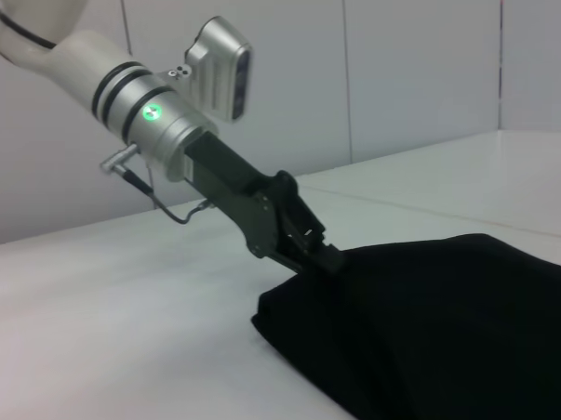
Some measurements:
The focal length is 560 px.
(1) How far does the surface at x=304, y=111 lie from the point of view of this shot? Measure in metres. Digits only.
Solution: 1.022
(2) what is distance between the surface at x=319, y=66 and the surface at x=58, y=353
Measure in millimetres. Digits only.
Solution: 739
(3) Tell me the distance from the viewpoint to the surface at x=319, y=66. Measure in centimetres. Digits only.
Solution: 101.8
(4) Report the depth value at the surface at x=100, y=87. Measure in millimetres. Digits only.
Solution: 430
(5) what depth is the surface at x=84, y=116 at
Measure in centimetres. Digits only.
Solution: 83.6
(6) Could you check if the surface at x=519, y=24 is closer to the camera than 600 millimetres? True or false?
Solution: False.
